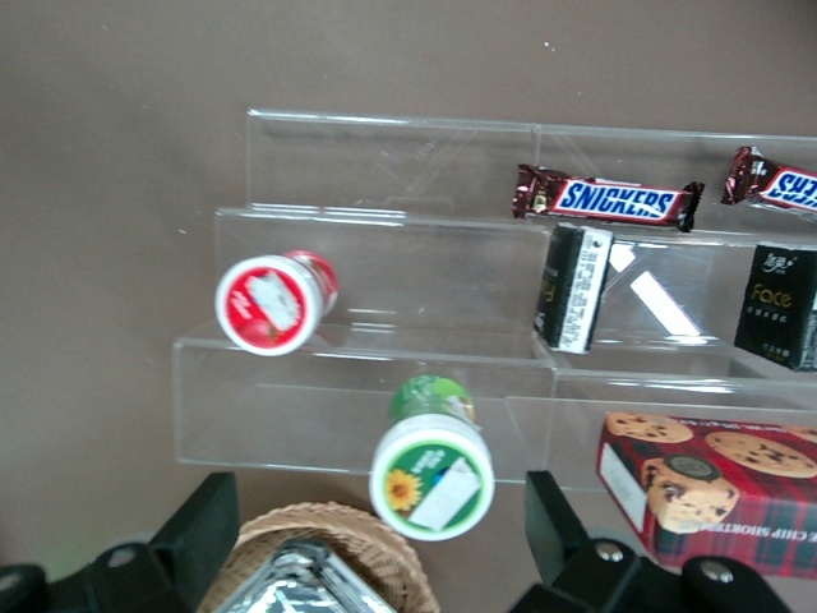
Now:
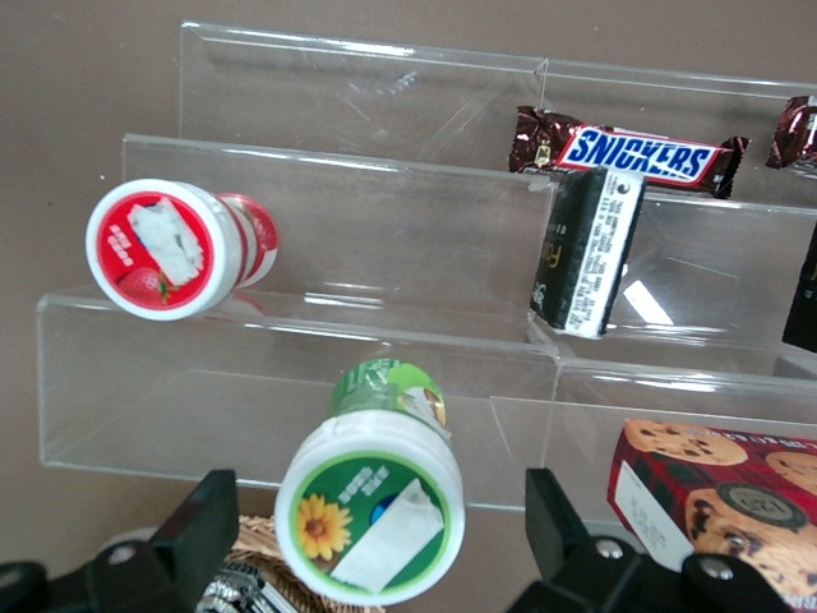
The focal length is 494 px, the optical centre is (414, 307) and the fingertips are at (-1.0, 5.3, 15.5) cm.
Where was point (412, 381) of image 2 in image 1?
[450, 391]
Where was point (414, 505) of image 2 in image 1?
[460, 473]
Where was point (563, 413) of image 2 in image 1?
[562, 407]
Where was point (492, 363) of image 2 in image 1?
[506, 374]
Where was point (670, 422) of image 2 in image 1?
[641, 412]
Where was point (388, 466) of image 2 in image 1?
[443, 449]
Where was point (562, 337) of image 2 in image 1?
[557, 353]
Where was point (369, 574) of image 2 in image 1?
[433, 518]
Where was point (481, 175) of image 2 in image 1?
[492, 227]
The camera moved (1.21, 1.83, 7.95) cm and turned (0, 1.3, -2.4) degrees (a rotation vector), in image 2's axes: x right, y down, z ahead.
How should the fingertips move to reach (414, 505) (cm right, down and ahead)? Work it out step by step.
Match in image 1: (460, 473)
Lens distortion: small
With the camera's turn undone = (460, 473) rotated by (0, -1.3, 2.4) degrees = (442, 474)
Disparity in y = 474 − 505 = -31 px
Pixels from centre = 474 − 307 = 167 px
Depth = (focal length × move down − pixels from centre × move ahead) ÷ disparity = (494 × 1.83 − 167 × 7.95) ÷ (-31) = (904.02 − 1327.65) ÷ (-31) = -423.63 ÷ (-31) = 13.7 cm
Right of the camera = (x − centre x) × depth ÷ focal length = (414 − 414) × 13.7 ÷ 494 = 0.0 cm
Down from the camera = (y − centre y) × depth ÷ focal length = (505 − 307) × 13.7 ÷ 494 = 5.5 cm
Offset = (right, down, depth) − fingertips = (0.0, 5.5, 13.7) − (-1.0, 5.3, 15.5) = (1.0, 0.2, -1.8) cm
Would the fingertips close on that exact spot? yes
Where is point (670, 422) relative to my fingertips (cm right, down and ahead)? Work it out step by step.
Match in image 1: (641, 412)
Lens distortion: small
With the camera's turn undone = (641, 412) rotated by (0, -1.3, 2.4) degrees = (623, 420)
Disparity in x = 623 − 670 = -47 px
Pixels from centre = 623 − 414 = 209 px
Depth = (focal length × move right − pixels from centre × move ahead) ÷ disparity = (494 × 1.21 − 209 × 7.95) ÷ (-47) = (597.74 − 1661.55) ÷ (-47) = -1063.81 ÷ (-47) = 22.6 cm
Right of the camera ≈ 11.9 cm
Down from the camera ≈ 5.3 cm
Offset = (right, down, depth) − fingertips = (11.9, 5.3, 22.6) − (-1.0, 5.3, 15.5) = (12.9, 0.0, 7.1) cm
Would the fingertips close on that exact spot? no
